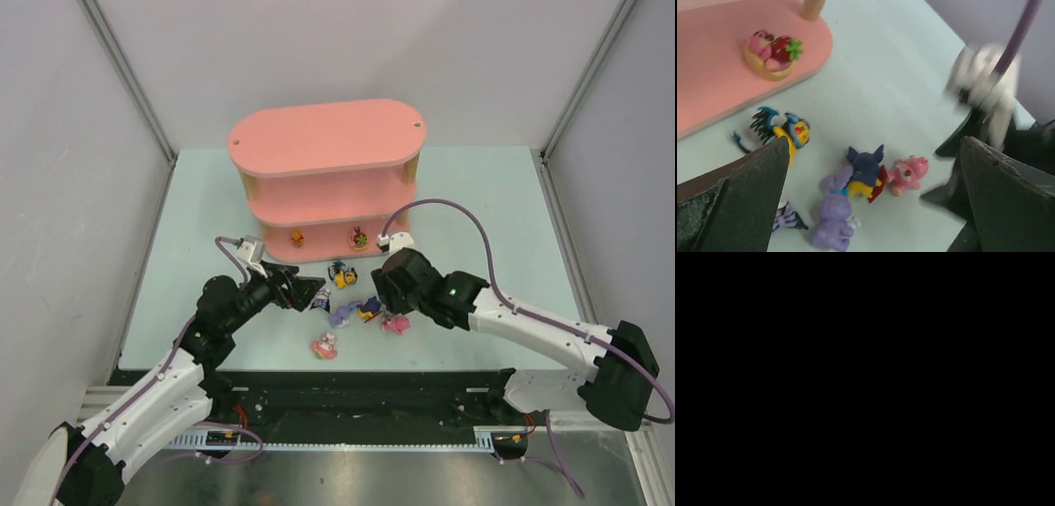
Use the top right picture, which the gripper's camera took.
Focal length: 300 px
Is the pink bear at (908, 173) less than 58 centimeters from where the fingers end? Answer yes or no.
yes

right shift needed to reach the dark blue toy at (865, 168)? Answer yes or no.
no

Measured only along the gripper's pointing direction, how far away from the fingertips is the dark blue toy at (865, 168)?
8.7 centimeters

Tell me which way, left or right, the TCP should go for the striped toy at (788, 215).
left

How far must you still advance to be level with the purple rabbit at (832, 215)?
2.5 centimeters

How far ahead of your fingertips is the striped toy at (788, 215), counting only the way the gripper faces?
1.8 centimeters

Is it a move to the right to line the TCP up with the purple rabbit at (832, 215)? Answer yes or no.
no

